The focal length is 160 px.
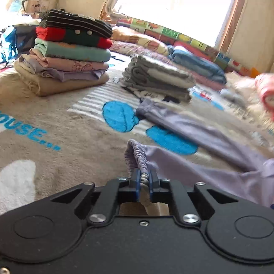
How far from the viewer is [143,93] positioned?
0.482 meters

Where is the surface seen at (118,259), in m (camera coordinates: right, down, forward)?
(-0.007, 0.041, 0.040)

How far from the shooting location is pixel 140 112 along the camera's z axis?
346mm

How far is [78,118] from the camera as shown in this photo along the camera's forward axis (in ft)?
0.877

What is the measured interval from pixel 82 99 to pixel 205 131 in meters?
0.311

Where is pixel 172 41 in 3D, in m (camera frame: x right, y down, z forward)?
(0.377, -1.032, 1.451)

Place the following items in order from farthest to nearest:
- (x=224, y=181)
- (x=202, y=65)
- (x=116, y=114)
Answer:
1. (x=202, y=65)
2. (x=116, y=114)
3. (x=224, y=181)

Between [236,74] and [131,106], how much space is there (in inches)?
64.41

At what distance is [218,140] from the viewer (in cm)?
36.2

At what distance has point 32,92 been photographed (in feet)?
0.966

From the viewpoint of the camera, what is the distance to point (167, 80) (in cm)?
52.0

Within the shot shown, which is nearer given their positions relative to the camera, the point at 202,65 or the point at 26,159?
the point at 26,159

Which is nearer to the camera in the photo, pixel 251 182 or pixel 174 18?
pixel 251 182

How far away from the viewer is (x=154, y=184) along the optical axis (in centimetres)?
10.5

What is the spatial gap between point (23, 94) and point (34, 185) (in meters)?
0.241

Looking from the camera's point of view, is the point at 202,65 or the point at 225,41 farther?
the point at 225,41

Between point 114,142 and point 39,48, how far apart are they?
1.059 ft

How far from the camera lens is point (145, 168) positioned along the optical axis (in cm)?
14.2

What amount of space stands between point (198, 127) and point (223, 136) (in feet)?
0.271

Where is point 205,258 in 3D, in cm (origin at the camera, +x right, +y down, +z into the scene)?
(2.2, 4.1, 3.7)

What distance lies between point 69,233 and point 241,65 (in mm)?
2089

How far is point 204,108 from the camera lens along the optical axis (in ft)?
1.850

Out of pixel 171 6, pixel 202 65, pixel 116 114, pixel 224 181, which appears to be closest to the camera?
pixel 224 181
